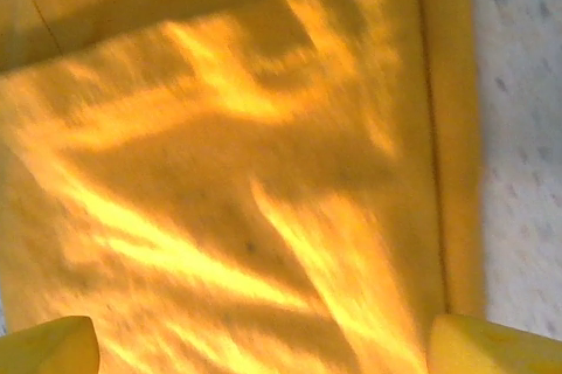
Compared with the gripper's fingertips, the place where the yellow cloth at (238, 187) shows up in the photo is higher.
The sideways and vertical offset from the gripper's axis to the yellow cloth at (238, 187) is 0.7 cm left and 0.0 cm up.
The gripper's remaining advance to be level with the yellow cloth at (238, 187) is 6.5 cm.
